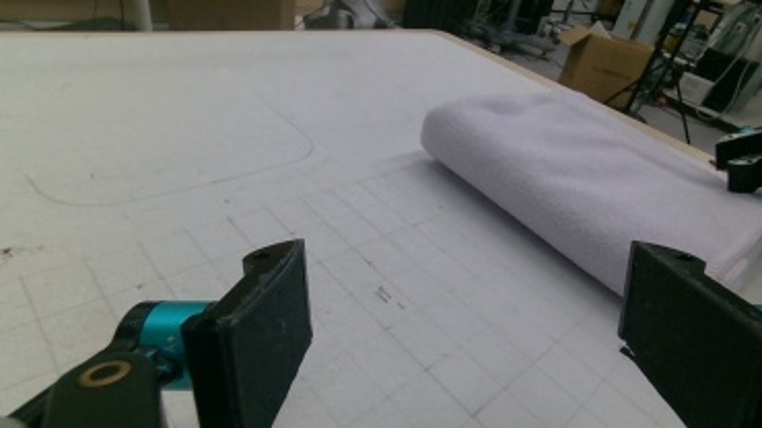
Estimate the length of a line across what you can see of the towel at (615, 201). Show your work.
True size ≈ 18.9 cm
Endpoints: (432, 110), (745, 266)
Size in the image = √((745 - 432)² + (266 - 110)²) = 350 px
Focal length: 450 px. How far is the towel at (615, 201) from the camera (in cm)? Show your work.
Distance from the camera = focal length × true size / size in the image = 450 × 18.9 / 350 = 24.3 cm
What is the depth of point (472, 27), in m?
3.173
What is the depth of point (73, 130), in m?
0.243
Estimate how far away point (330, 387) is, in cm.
15.7
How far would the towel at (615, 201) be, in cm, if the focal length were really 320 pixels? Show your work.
Distance from the camera = focal length × true size / size in the image = 320 × 18.9 / 350 = 17.3 cm
